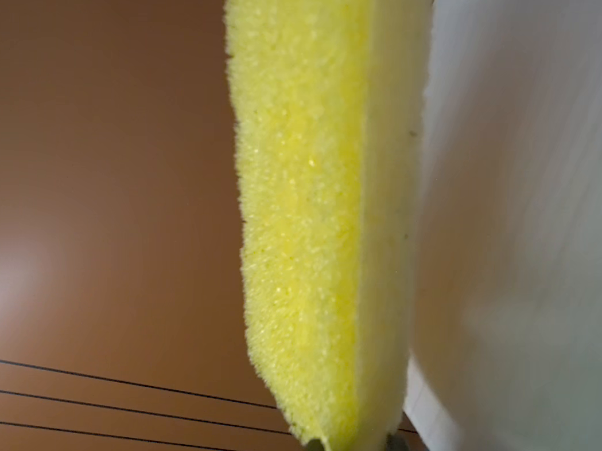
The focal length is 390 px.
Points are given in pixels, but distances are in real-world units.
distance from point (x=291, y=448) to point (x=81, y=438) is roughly 27.2 centimeters
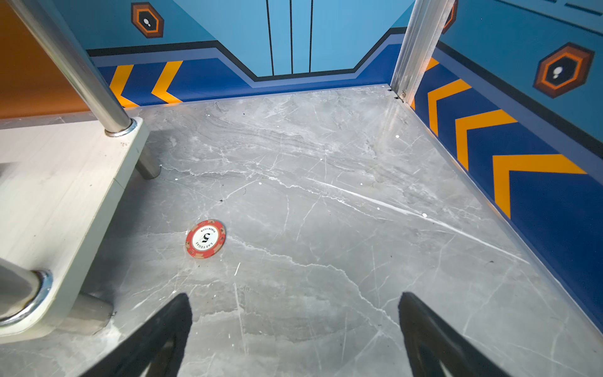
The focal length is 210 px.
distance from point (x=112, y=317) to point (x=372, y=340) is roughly 21.5 centimeters
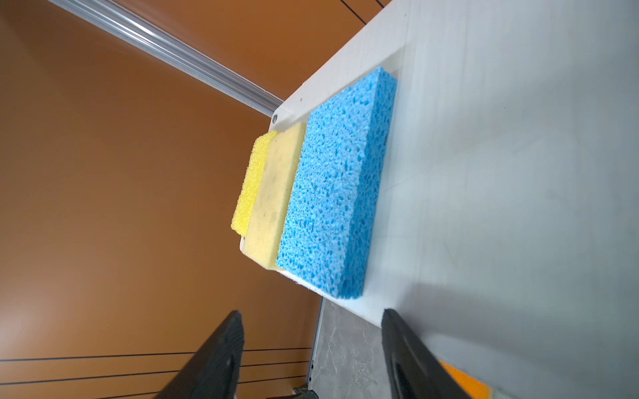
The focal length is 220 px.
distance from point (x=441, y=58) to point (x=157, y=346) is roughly 67.4 centimeters
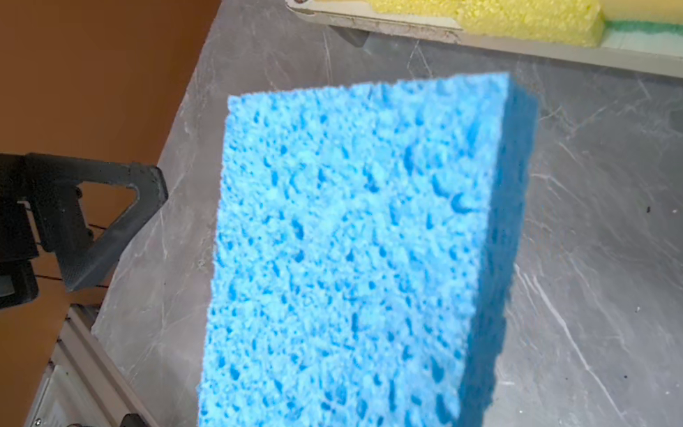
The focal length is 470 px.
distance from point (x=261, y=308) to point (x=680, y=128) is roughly 24.8 centimeters
